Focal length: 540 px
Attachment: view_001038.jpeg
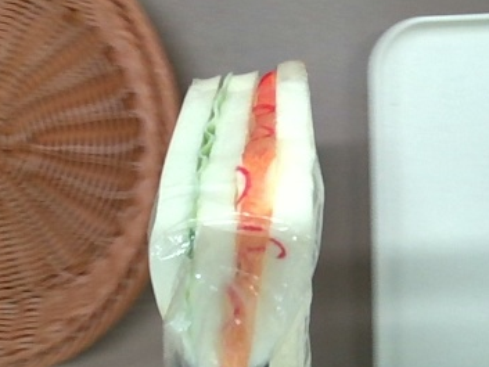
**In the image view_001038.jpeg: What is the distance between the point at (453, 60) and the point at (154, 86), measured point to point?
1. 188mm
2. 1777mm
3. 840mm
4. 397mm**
1. 188mm

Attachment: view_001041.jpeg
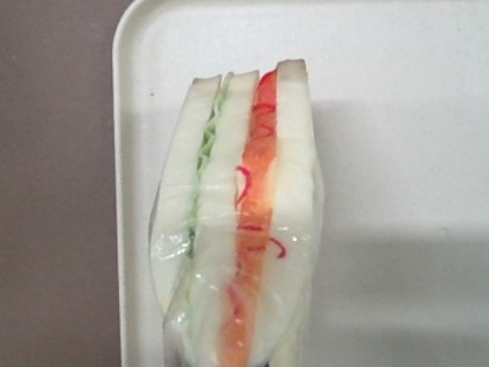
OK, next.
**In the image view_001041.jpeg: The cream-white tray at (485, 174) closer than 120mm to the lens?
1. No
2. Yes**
1. No

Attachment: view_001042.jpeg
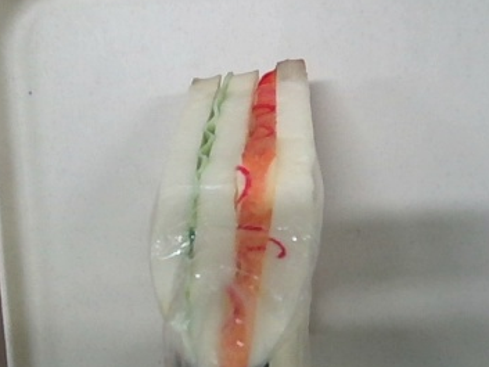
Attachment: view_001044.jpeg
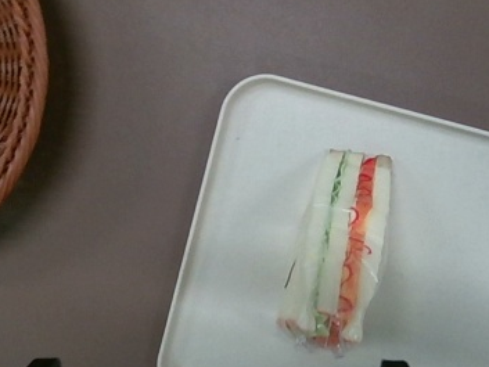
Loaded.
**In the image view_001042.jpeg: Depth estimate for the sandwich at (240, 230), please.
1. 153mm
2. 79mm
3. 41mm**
1. 153mm

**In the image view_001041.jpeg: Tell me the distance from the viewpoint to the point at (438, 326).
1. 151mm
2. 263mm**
2. 263mm

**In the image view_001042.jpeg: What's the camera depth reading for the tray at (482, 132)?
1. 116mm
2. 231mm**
2. 231mm

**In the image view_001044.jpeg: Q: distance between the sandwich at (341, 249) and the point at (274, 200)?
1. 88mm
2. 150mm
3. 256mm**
1. 88mm

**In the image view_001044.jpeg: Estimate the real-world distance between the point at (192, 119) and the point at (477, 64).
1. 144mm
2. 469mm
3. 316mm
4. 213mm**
4. 213mm

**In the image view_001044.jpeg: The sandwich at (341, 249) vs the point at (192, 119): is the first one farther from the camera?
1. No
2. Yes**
1. No

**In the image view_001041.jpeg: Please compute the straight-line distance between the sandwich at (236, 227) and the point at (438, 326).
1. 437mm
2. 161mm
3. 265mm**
2. 161mm

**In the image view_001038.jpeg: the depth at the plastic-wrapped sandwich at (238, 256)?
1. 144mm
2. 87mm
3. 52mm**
1. 144mm

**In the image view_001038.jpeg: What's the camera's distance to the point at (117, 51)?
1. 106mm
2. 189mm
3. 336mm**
3. 336mm

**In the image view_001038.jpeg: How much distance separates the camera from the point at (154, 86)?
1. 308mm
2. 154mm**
1. 308mm

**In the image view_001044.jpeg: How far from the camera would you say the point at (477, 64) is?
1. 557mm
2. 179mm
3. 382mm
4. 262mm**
3. 382mm

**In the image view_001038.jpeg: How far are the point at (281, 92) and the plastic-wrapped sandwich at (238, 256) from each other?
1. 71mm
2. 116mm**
1. 71mm

